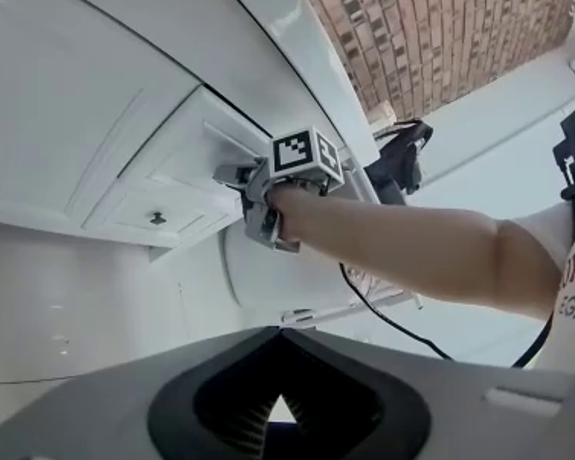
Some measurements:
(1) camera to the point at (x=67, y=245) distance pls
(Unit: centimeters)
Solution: approx. 44.4 cm
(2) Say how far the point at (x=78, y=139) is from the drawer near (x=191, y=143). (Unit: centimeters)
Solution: approx. 16.4 cm
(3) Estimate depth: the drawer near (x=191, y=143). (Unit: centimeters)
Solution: approx. 32.3 cm
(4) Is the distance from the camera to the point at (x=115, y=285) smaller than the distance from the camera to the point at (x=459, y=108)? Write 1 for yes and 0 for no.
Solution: 1
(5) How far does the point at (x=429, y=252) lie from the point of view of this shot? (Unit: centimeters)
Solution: approx. 21.4 cm
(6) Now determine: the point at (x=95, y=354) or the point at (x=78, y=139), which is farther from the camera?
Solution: the point at (x=95, y=354)
